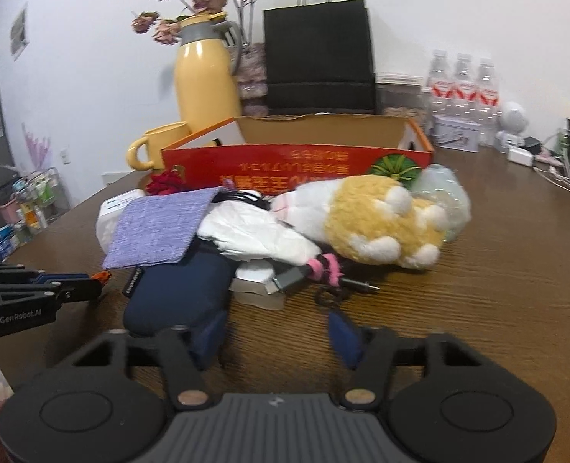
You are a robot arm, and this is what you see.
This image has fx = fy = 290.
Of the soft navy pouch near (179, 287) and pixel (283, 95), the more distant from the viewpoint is pixel (283, 95).
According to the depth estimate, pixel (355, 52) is 517mm from the camera.
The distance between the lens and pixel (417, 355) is 78mm.
